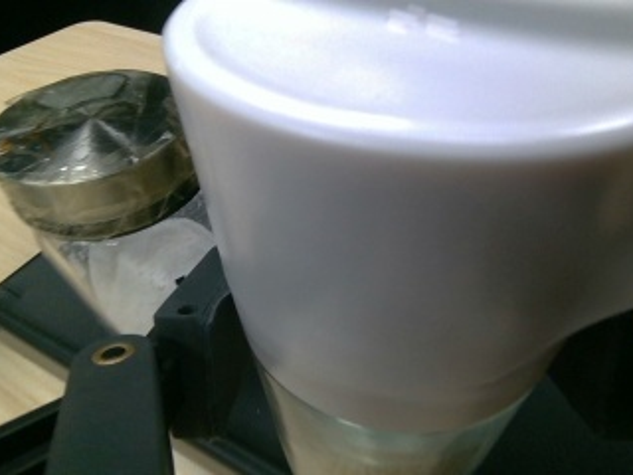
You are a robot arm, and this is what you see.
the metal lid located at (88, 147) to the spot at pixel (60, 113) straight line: 2 cm.
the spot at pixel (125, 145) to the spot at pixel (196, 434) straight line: 7 cm.
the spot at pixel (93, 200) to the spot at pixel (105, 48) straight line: 34 cm.
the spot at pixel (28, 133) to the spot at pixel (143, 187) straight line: 3 cm.
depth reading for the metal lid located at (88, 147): 11 cm.
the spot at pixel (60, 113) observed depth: 12 cm.
